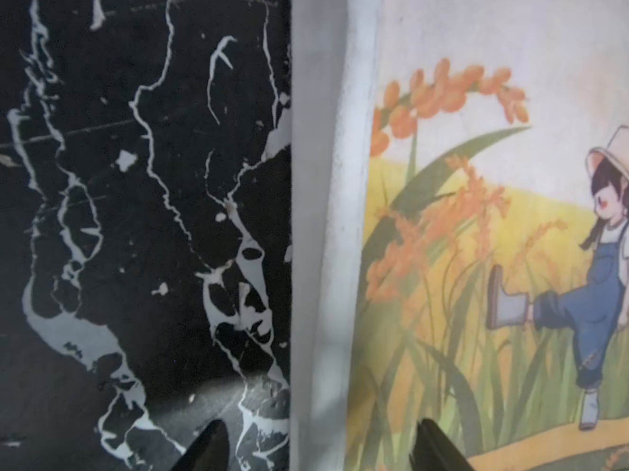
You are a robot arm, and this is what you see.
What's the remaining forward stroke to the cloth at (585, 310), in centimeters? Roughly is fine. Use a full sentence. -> The cloth at (585, 310) lies ahead of the gripper tips, along the gripper axis, by 6 centimeters.
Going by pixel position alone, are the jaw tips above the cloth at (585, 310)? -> No.
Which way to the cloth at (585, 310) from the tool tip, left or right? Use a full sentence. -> Relative to my fingers, the cloth at (585, 310) is on my right.
